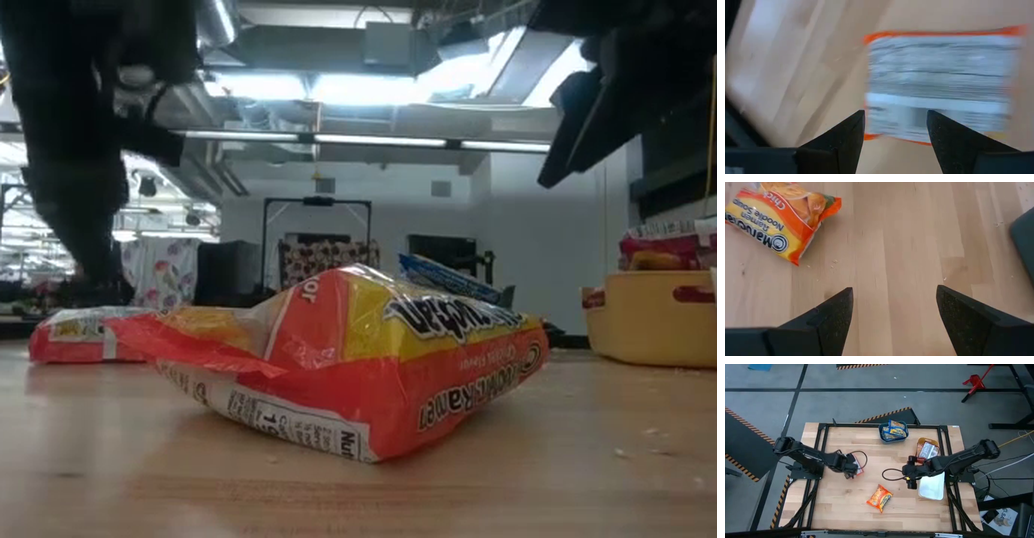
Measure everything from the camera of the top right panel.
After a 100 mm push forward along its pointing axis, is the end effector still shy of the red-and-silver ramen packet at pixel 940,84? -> No
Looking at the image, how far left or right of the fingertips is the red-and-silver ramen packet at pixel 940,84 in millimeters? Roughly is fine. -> right: 55
